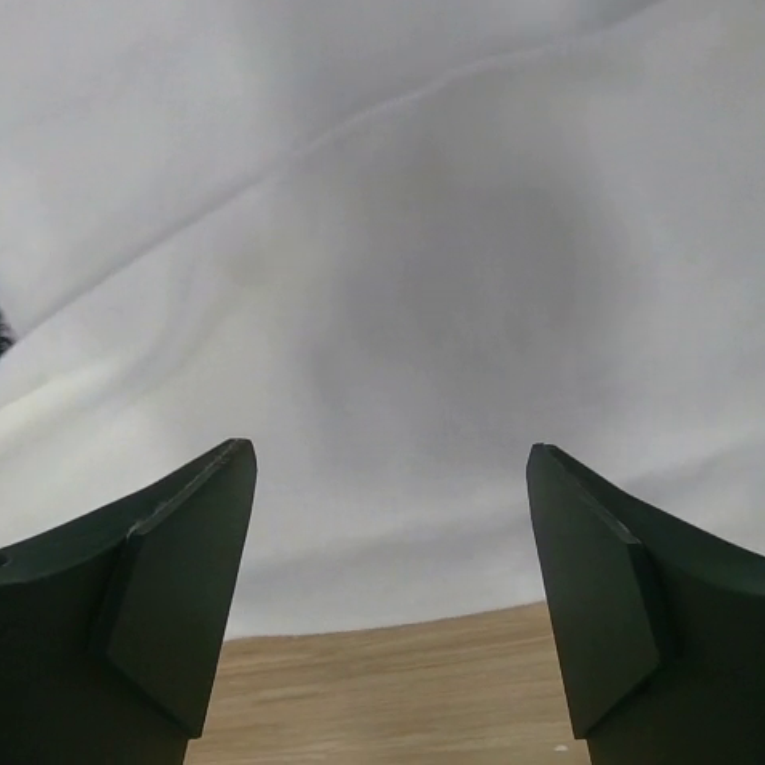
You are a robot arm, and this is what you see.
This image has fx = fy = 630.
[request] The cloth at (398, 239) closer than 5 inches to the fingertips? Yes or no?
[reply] Yes
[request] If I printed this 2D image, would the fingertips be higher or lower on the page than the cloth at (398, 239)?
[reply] Lower
